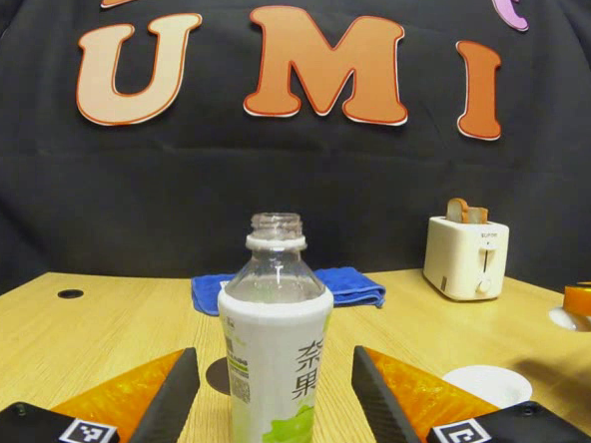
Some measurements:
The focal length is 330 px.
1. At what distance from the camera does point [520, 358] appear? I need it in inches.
11.9 inches.
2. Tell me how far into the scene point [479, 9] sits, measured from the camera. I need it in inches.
23.7 inches.
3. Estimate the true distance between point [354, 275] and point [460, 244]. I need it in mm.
227 millimeters.
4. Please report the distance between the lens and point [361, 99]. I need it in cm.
65.8 centimeters.
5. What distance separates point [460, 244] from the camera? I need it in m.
0.553 meters.
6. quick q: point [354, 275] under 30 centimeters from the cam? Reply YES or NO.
NO.
